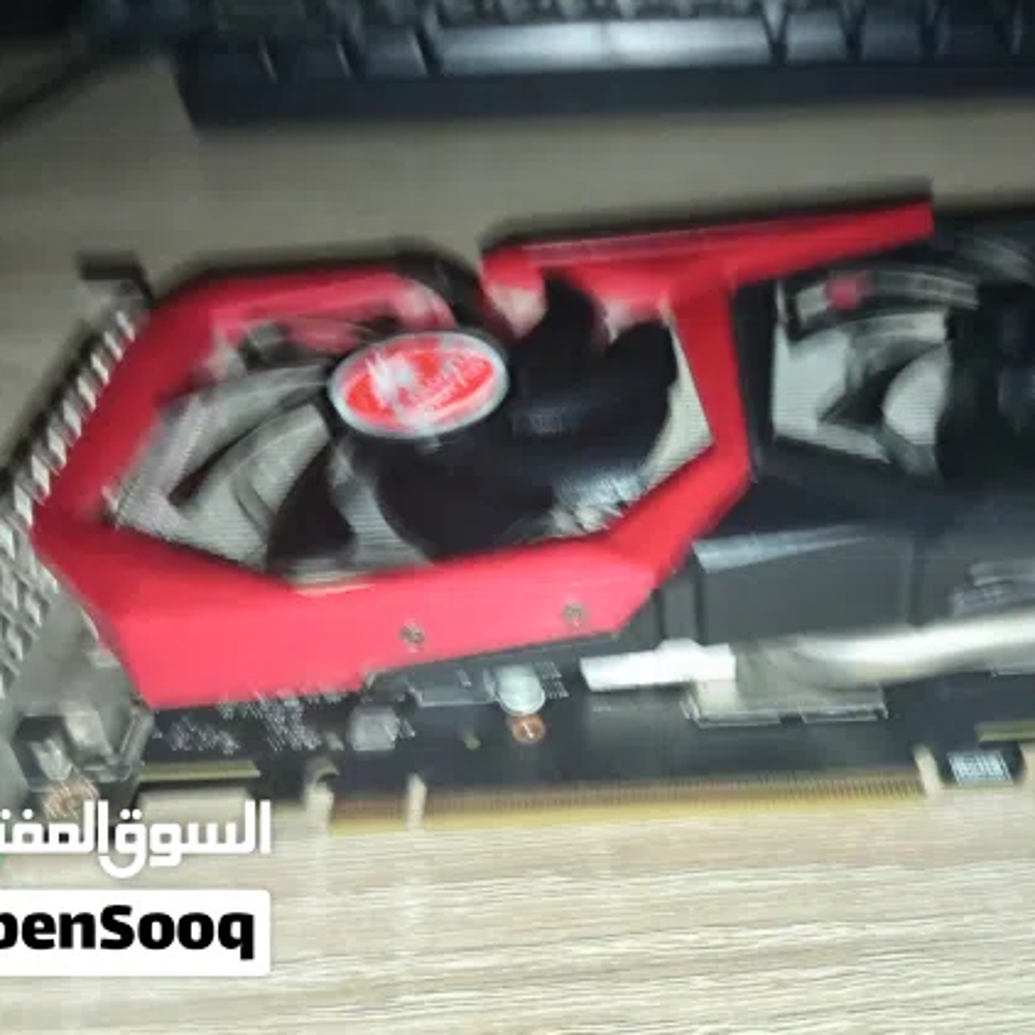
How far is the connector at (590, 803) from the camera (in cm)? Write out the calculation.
Opposite edges: (334, 803), (922, 796)
Real size ≈ 8.6 cm
Apparent size = √((922 − 334)² + (803 − 796)²) = 588 px
Focal length ≈ 1220 px
Depth = focal length × real size ÷ apparent size = 1220 × 8.6 ÷ 588 = 17.8 cm
